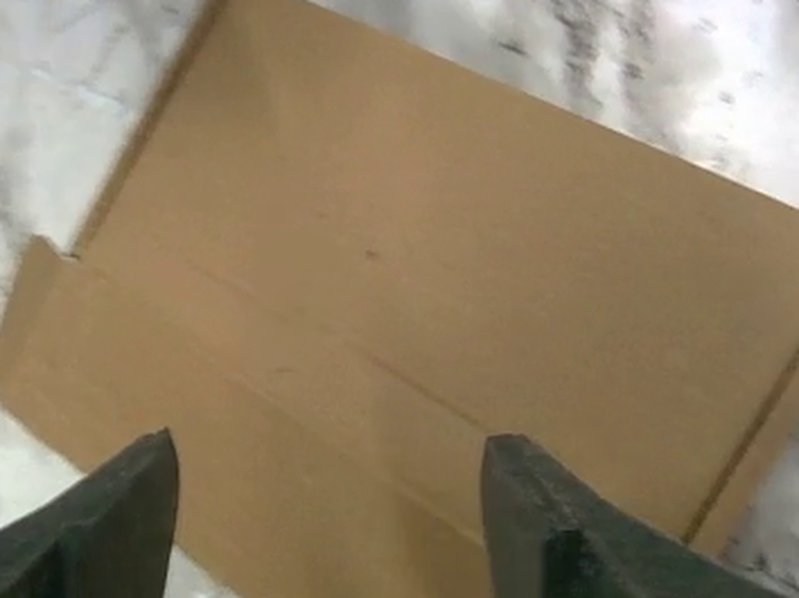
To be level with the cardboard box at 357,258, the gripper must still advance 68mm.
